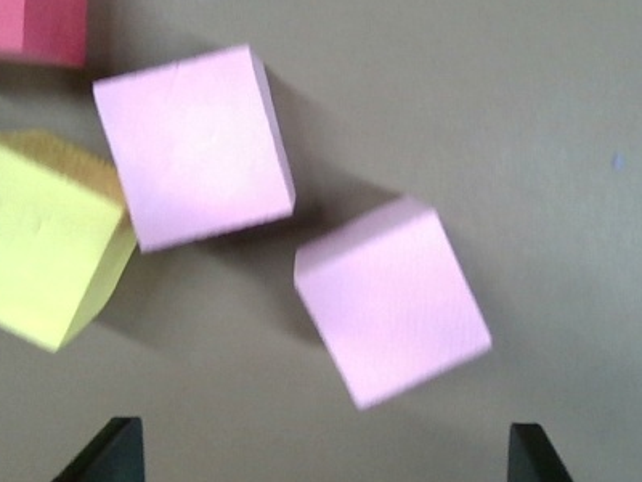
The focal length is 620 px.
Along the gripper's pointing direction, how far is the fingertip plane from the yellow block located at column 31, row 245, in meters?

Close to 0.070 meters.

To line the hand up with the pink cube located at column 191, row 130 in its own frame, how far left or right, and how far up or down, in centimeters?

The gripper should go 5.4 centimeters to the left and 8.9 centimeters up.

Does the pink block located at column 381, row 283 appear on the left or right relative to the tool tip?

Right for the pink block located at column 381, row 283.

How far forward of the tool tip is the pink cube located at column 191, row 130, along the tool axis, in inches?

Close to 2.8 inches.

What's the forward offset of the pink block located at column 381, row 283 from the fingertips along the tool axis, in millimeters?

Looks like 77 millimeters.

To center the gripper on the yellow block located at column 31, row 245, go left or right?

Pretty sure it's left.

